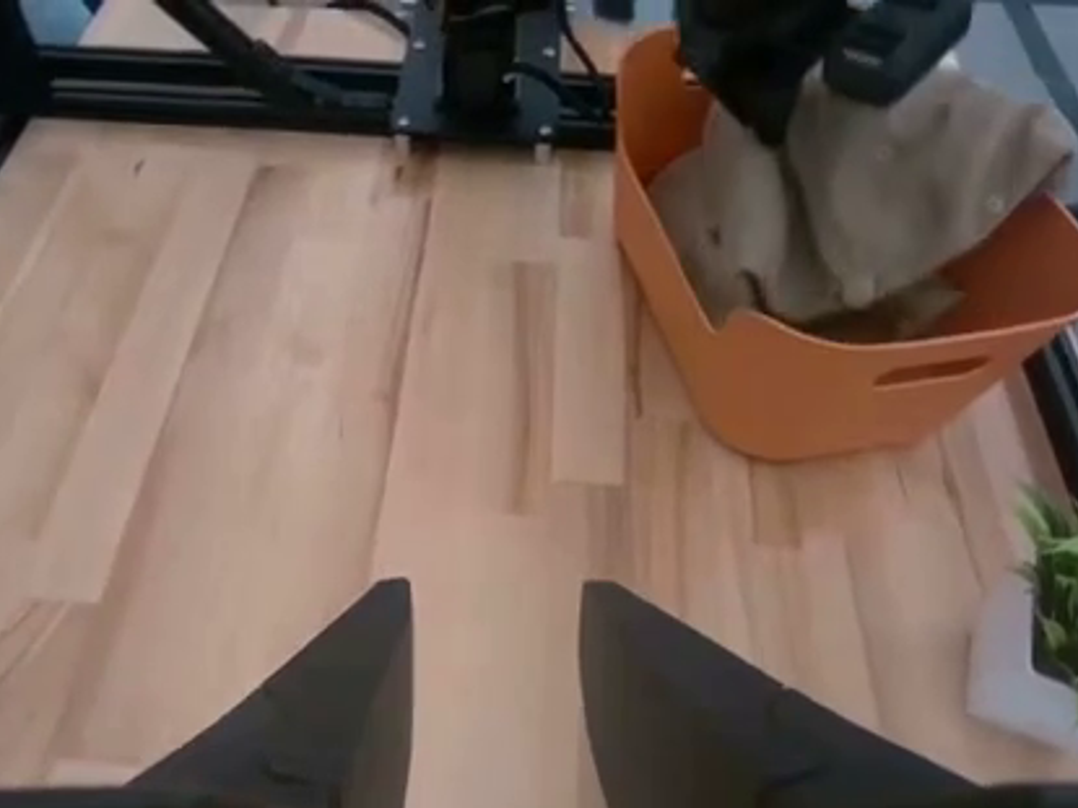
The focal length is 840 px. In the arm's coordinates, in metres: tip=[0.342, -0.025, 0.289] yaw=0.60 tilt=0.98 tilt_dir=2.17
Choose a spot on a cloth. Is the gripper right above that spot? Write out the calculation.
Cloth: at (814, 224)
Spot straight below the gripper: below the picture
Gap right in the picture ≈ 0.201 m
Gap up in the picture ≈ 0.327 m
Picture right, in the arm's axes = (cos(yaw), sin(yaw)) = (cos(0.60), sin(0.60)) = (0.825, 0.565)
Picture up, in the arm's axes = (-sin(yaw), cos(yaw)) = (-0.565, 0.825)
Move = gap right × picture right + gap up × picture up = 0.201 × (0.825, 0.565) + 0.327 × (-0.565, 0.825) = (-0.019, 0.383) m
Goal = tip + move = (0.342, -0.025) + (-0.019, 0.383) = (0.323, 0.358) m
Length of the move = √((-0.019)² + 0.383²) = 0.383 m
Lined up (within 0.02 m)? 0.383 ≥ 0.02, so no
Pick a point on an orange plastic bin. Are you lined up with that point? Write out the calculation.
Orange plastic bin: at (798, 398)
Spot straight below the gripper: below the picture
Gap right in the picture ≈ 0.183 m
Gap up in the picture ≈ 0.238 m
Picture right, in the arm's axes = (cos(yaw), sin(yaw)) = (cos(0.60), sin(0.60)) = (0.825, 0.565)
Picture up, in the arm's axes = (-sin(yaw), cos(yaw)) = (-0.565, 0.825)
Move = gap right × picture right + gap up × picture up = 0.183 × (0.825, 0.565) + 0.238 × (-0.565, 0.825) = (0.017, 0.300) m
Goal = tip + move = (0.342, -0.025) + (0.017, 0.300) = (0.359, 0.275) m
Length of the move = √(0.017² + 0.300²) = 0.300 m
Lined up (within 0.02 m)? 0.300 ≥ 0.02, so no
